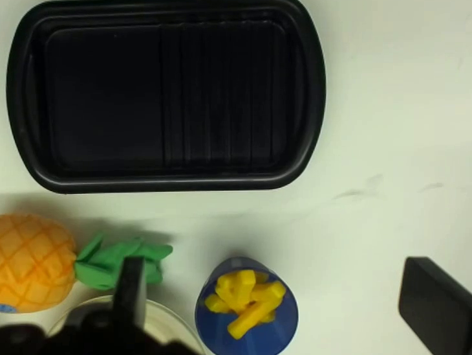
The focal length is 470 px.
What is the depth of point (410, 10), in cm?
38.8
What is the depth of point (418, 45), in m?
0.392
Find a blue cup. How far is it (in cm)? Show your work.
Location: (266, 340)
Opposite edges: (203, 286), (290, 341)
Apparent size = √((290 − 203)² + (341 − 286)²) = 103 px
Actual size ≈ 7.7 cm
Depth = focal length × actual size / apparent size = 470 × 7.7 / 103 = 35.1 cm
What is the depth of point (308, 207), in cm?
42.1
